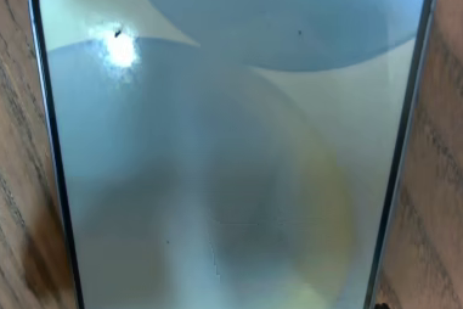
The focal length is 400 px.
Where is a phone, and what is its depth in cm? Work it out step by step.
Location: (231, 191)
Edge pixels: (60, 190), (395, 190)
Span in pixels = 395 − 60 = 335 px
Real span ≈ 7.4 cm
Distance = focal length × real span / span in pixels = 400 × 7.4 / 335 = 8.8 cm
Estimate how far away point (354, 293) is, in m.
0.096
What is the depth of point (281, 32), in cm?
7.2
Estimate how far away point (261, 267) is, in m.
0.092
